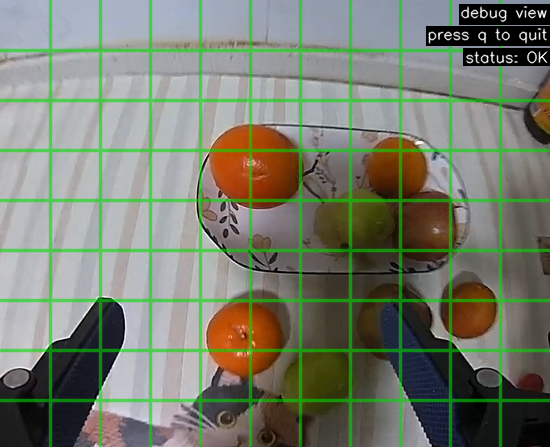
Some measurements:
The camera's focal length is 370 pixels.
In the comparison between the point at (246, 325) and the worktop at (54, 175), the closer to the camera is the point at (246, 325).
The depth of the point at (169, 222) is 14.0 inches.
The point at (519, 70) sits 15.7 inches from the camera.
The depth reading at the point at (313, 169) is 14.9 inches.
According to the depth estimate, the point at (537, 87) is 16.5 inches from the camera.
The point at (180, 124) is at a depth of 15.8 inches.
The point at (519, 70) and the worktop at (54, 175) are 24.0 inches apart.
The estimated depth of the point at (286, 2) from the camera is 13.6 inches.
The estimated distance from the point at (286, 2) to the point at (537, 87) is 15.1 inches.
